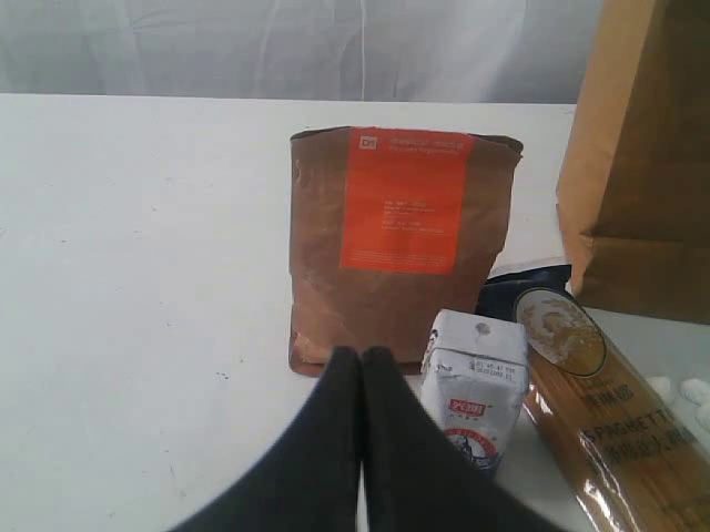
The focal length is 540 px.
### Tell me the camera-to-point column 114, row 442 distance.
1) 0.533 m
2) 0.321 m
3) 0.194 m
2

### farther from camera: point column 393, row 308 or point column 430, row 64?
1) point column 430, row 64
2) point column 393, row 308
1

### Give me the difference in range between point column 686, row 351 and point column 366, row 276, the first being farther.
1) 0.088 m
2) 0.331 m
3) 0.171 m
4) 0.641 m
1

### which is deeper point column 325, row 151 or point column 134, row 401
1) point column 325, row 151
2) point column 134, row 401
2

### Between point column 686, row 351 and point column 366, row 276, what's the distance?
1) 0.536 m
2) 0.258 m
2

